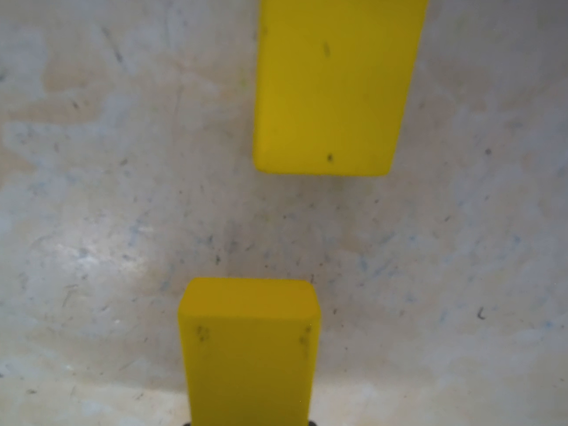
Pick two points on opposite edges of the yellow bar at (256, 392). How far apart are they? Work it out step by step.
Real size: about 2.8 cm
Opposite edges: (188, 392), (310, 392)
Size in the image = 310 - 188 = 122 px
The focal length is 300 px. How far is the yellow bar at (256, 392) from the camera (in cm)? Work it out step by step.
Distance from the camera = focal length * real size / size in the image = 300 * 2.8 / 122 = 6.9 cm
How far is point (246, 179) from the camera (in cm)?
7.4
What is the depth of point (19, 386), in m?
0.097
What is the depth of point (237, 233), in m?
0.080
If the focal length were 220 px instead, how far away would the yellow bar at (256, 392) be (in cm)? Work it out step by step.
Distance from the camera = focal length * real size / size in the image = 220 * 2.8 / 122 = 5.0 cm
